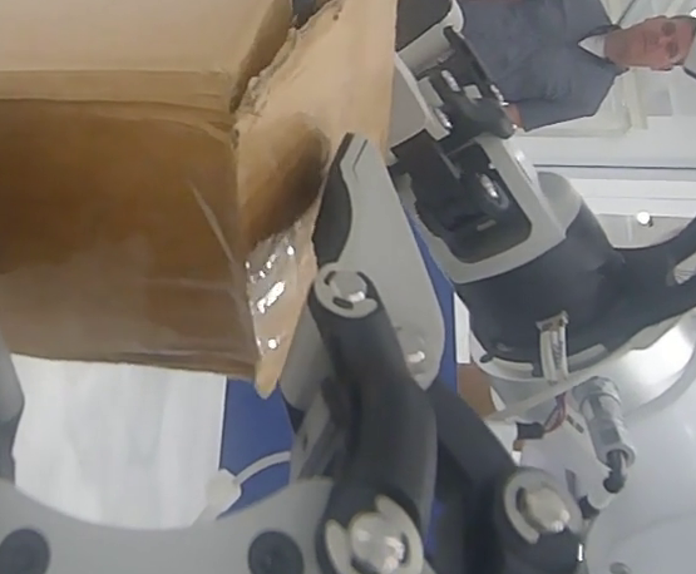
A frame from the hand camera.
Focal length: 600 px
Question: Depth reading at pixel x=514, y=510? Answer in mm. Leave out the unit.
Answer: 88

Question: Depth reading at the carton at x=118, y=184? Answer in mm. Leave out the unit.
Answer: 101

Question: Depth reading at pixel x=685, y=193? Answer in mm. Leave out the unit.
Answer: 6113

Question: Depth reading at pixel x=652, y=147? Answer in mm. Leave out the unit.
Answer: 6215

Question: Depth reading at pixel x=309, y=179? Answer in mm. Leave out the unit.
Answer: 129

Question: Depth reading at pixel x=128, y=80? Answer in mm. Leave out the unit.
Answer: 92

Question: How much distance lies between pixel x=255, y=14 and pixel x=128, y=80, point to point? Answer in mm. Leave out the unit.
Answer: 34

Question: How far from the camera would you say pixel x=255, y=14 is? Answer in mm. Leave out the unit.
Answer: 113

